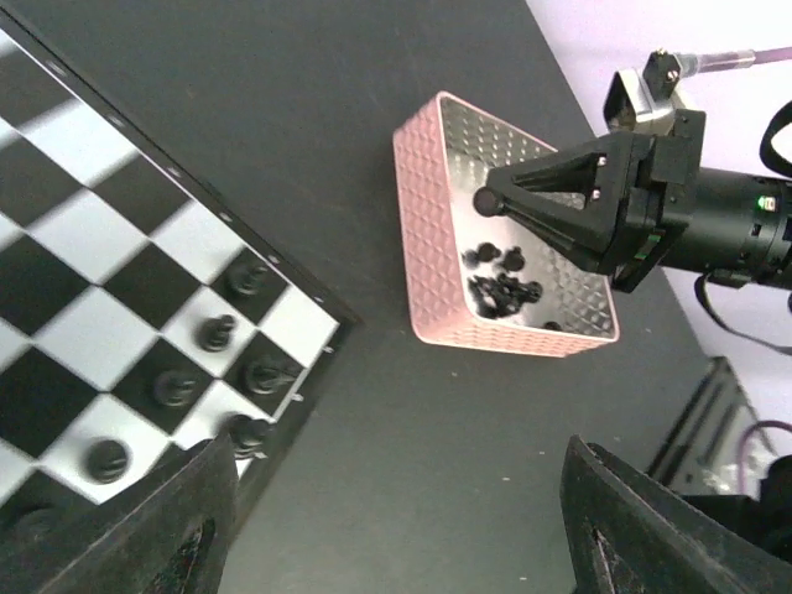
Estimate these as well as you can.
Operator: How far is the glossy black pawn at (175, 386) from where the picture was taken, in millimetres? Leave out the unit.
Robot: 198
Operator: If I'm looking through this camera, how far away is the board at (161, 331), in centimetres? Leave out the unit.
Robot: 20.8
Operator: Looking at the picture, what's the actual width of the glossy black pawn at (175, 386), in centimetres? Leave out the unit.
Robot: 1.6
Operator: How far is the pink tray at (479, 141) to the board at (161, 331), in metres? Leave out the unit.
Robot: 0.284
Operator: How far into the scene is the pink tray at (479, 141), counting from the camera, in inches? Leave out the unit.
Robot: 15.3
